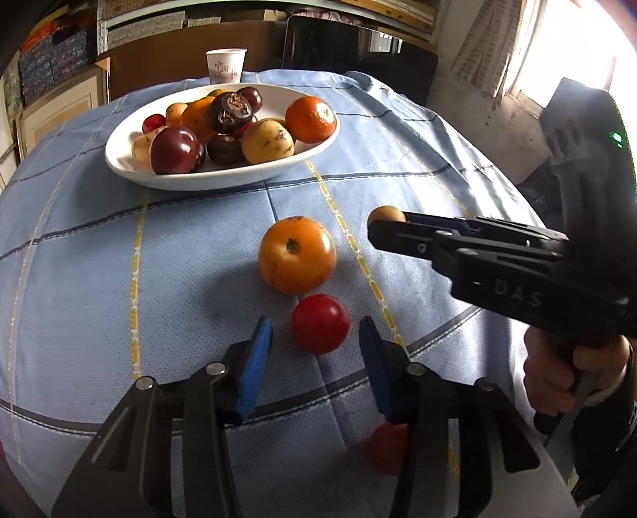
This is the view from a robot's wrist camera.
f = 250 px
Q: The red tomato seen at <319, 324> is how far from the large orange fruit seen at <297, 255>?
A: 0.037 metres.
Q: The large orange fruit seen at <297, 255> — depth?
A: 0.127 metres.
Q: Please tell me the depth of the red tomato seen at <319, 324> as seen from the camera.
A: 0.116 metres.
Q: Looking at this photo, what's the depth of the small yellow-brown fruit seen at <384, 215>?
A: 0.143 metres.
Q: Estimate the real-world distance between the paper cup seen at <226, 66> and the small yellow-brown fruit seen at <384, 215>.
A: 0.389 metres.
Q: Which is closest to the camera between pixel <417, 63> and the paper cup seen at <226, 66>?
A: The paper cup seen at <226, 66>.
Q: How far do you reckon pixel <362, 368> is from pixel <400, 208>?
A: 0.152 metres.
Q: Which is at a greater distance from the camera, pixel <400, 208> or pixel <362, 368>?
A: Pixel <400, 208>.
